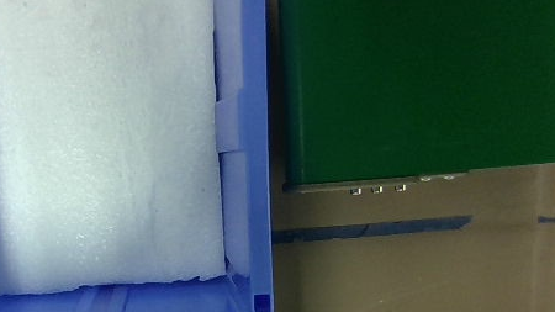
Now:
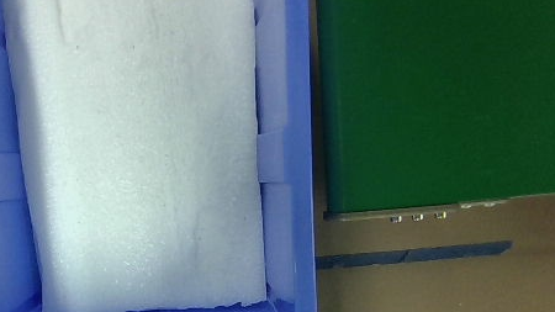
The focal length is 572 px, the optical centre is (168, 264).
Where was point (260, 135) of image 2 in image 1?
[219, 102]
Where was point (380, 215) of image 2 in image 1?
[339, 187]
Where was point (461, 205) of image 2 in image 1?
[421, 178]
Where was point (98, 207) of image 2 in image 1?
[49, 177]
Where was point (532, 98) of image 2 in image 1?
[494, 66]
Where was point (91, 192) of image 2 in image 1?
[43, 161]
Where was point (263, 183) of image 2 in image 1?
[221, 153]
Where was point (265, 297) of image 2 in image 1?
[224, 272]
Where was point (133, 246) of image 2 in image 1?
[87, 217]
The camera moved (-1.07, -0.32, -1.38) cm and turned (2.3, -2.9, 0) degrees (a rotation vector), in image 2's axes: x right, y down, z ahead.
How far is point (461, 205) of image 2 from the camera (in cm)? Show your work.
In image 1: (421, 178)
Lens distortion: small
Corrected for the turn = (421, 178) rotated by (-2.3, 2.9, 0) degrees = (455, 200)
Parallax in x = 455 - 461 = -6 px, too small to triangulate
Estimated depth ≈ 36.3 cm
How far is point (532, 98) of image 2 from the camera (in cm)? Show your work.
In image 1: (494, 66)
Lens distortion: small
Corrected for the turn = (494, 66) rotated by (-2.3, 2.9, 0) degrees = (529, 86)
Parallax in y = 86 - 98 = -12 px
Pixels from centre = 86 - 264 = -178 px
Depth = (focal length × move down - pixels from centre × move ahead) / parallax = (572 × (-0.32) - (-178) × (-1.38)) / (-12) = (-183.04 - 245.64) / (-12) = -428.68 / (-12) = 35.7 cm
